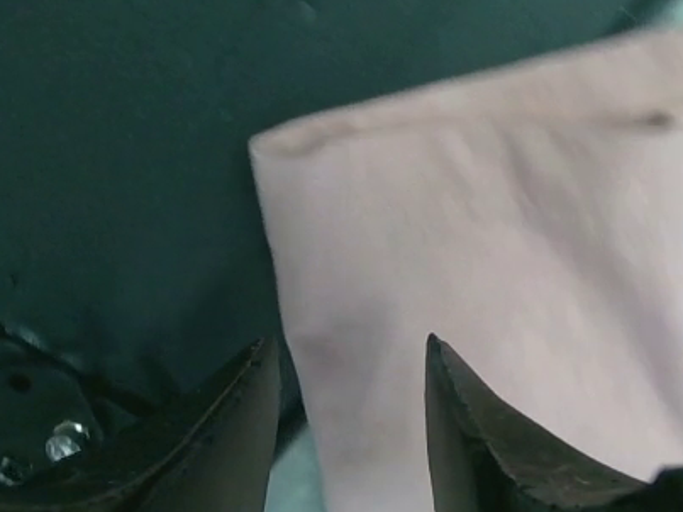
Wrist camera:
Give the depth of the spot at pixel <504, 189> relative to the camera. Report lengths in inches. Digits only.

6.3

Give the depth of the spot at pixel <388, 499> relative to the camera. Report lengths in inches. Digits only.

7.9

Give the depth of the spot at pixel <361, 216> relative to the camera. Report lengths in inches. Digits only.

6.4

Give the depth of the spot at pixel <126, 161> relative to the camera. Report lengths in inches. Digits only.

6.5

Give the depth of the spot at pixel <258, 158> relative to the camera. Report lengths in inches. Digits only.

6.2

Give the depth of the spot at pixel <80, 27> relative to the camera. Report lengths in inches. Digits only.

6.0

